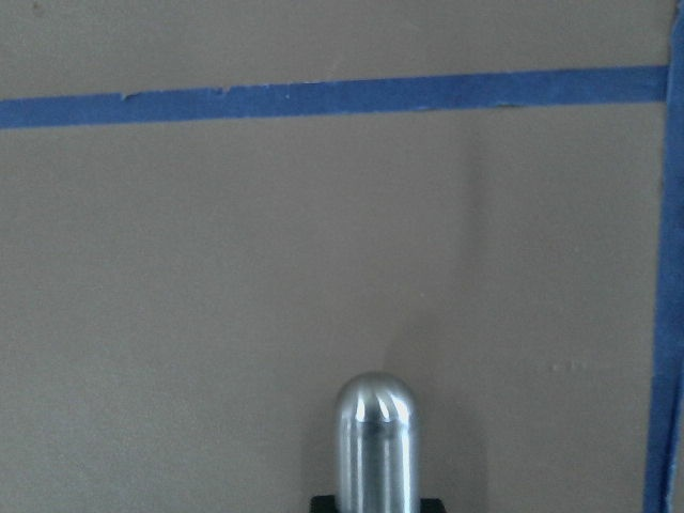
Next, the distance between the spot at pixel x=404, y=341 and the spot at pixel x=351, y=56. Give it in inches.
3.5 inches
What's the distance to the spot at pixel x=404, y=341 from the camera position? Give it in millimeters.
159 millimeters
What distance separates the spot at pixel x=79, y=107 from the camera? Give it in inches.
6.5 inches
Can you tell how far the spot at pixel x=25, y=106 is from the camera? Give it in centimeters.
16.8 centimeters
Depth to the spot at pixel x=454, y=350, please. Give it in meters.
0.157 meters
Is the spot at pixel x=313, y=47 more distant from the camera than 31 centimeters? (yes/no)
No
